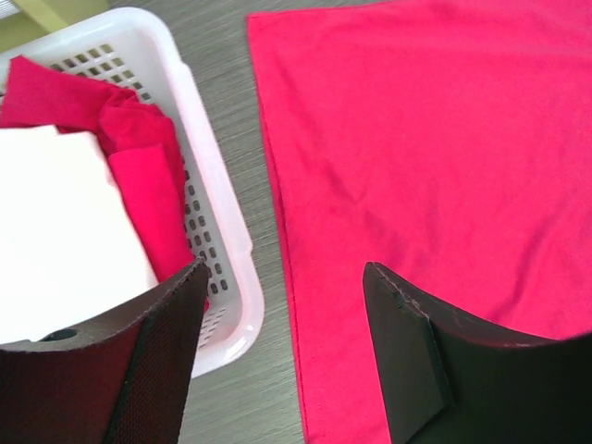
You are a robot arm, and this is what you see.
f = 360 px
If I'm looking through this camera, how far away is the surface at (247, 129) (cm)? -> Roughly 35.4 centimetres.
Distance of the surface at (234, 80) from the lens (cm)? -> The camera is 36.2 centimetres from the surface at (234, 80).
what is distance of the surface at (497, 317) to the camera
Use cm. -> Its depth is about 31.1 centimetres.
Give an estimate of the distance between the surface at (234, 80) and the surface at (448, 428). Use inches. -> Straight line: 13.9 inches.
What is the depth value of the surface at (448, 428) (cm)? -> Looks like 7.6 centimetres.
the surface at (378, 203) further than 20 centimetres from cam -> Yep
